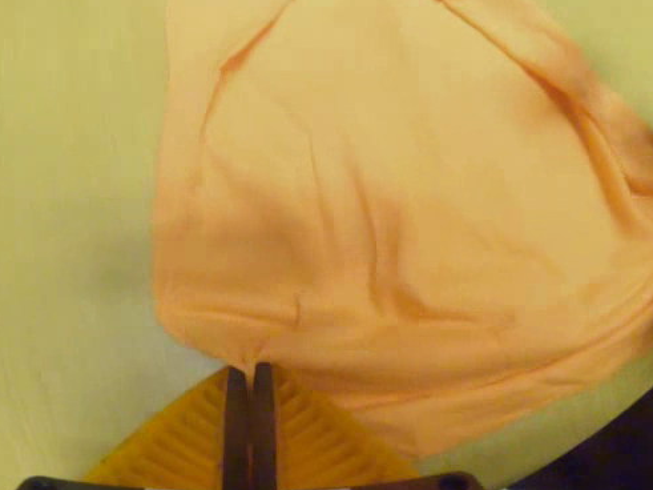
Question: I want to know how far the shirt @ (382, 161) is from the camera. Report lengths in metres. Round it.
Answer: 0.19

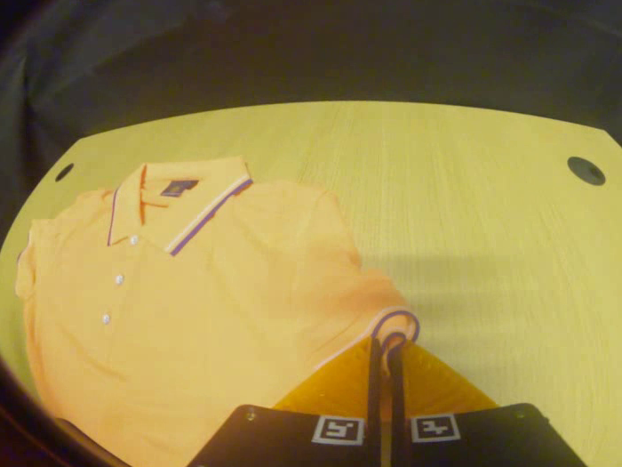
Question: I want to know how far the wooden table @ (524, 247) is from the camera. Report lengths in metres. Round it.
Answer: 0.16

